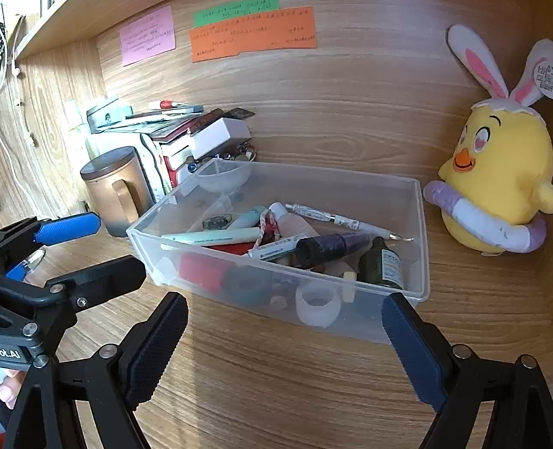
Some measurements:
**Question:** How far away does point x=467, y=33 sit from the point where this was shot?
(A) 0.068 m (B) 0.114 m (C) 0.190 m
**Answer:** (C)

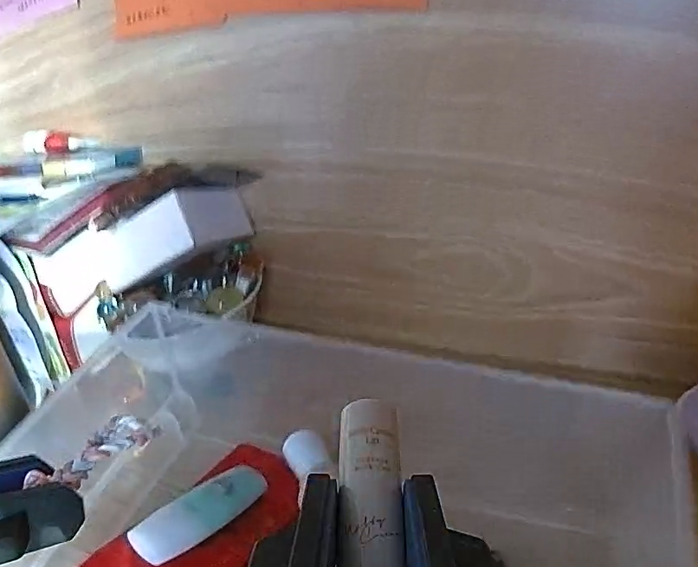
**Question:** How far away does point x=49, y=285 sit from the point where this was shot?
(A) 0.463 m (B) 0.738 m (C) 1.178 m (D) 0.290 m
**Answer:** (D)

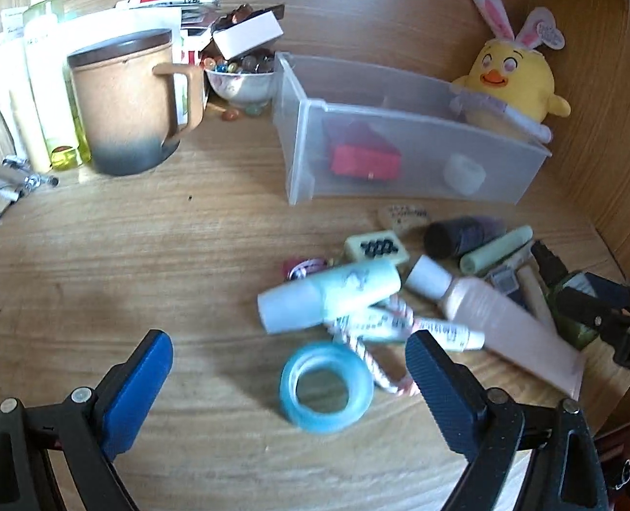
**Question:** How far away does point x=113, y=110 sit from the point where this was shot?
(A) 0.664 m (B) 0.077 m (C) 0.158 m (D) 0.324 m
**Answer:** (C)

